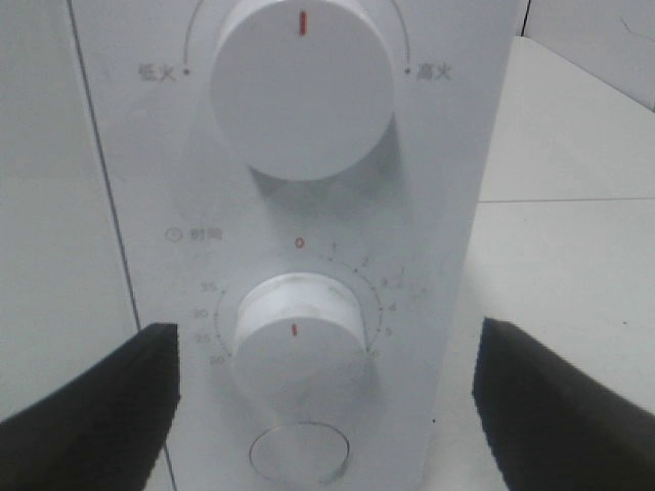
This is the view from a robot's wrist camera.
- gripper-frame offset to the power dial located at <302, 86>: 0 cm to the left / 6 cm up / 0 cm back.
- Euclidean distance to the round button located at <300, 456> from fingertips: 8 cm.
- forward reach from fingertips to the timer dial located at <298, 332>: 1 cm.
